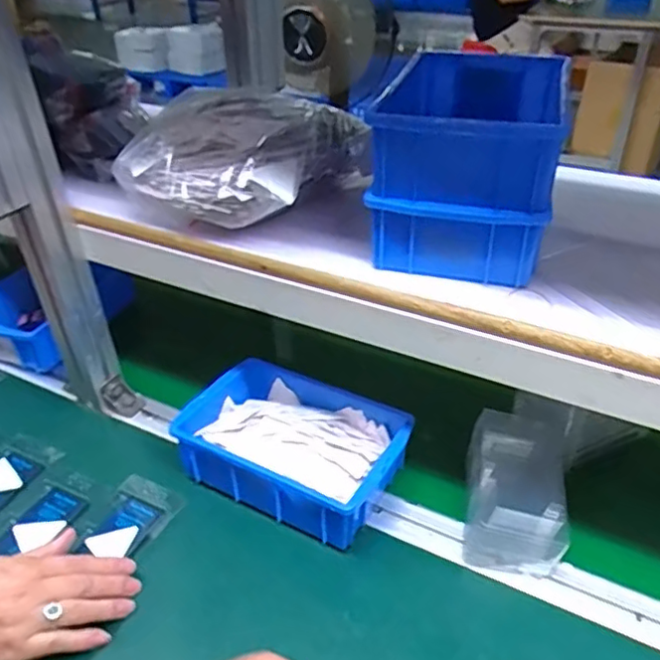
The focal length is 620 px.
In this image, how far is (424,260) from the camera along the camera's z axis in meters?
0.478

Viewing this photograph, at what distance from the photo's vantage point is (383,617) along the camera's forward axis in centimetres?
49.8

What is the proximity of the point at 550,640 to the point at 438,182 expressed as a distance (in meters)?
0.363

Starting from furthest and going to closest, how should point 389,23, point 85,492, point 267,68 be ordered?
point 389,23
point 267,68
point 85,492

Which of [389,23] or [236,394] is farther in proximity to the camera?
[389,23]

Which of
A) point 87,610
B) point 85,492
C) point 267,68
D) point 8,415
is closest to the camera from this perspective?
point 87,610

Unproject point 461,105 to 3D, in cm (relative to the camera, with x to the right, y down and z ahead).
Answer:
(12.3, -20.9, 57.8)

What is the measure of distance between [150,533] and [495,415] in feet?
1.102

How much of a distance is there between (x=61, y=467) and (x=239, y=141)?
37.4cm

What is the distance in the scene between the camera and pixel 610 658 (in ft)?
1.553

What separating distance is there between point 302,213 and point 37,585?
0.385 meters

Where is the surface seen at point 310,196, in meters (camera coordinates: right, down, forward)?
(-0.018, -0.127, 0.590)

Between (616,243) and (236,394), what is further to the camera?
(236,394)

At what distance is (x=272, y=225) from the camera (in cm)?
58.4

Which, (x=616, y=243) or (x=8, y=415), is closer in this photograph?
(x=616, y=243)

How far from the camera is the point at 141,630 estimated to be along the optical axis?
498mm

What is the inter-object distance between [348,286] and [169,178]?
0.600 ft

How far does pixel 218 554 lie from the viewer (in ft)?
1.800

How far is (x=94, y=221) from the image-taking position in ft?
1.951

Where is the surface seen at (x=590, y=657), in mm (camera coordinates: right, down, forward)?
(199, 250, 475)

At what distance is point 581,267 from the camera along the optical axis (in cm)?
48.9

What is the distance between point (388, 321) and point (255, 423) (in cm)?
18.2

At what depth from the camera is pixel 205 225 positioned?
0.552 m
